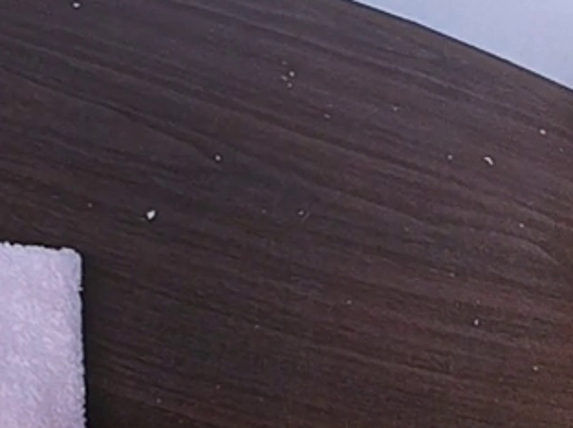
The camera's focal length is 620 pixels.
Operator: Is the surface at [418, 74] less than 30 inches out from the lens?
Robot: yes
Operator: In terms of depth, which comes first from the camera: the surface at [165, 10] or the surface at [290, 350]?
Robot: the surface at [290, 350]
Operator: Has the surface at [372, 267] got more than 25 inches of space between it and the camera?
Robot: no
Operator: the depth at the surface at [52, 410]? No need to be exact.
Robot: 7 inches
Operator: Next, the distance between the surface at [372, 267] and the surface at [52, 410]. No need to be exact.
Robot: 6 inches
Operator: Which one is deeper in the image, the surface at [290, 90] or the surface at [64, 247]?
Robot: the surface at [290, 90]
